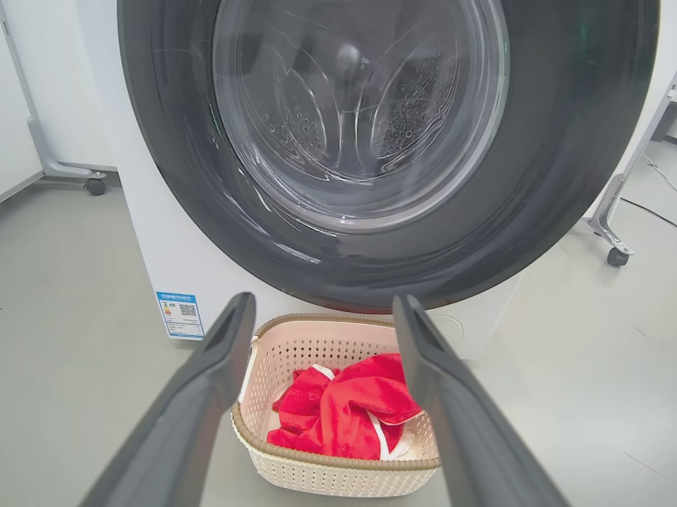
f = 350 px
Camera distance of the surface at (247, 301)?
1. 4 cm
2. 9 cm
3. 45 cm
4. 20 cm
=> 2.
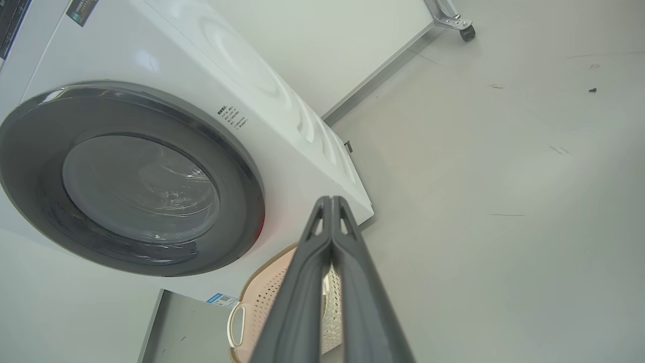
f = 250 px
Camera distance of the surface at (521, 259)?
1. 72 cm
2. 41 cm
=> 2.
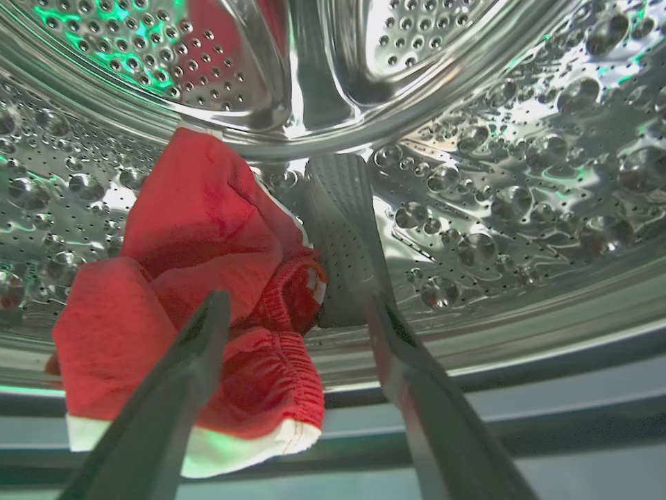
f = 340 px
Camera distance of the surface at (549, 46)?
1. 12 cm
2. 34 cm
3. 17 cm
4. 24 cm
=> 4.
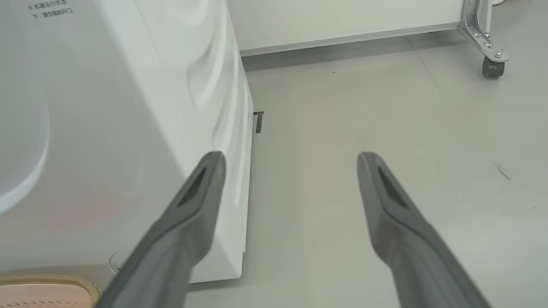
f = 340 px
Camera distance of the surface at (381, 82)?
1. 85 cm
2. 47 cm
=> 1.
